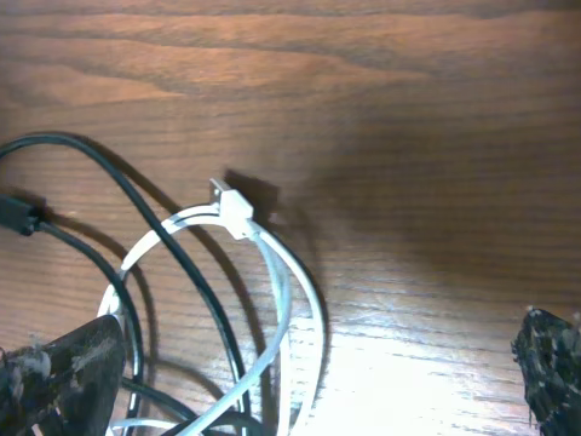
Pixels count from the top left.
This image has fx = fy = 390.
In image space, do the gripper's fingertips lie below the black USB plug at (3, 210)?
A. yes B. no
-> A.
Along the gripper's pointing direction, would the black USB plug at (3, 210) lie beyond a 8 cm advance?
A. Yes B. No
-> A.
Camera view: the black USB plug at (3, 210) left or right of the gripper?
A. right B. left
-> B.
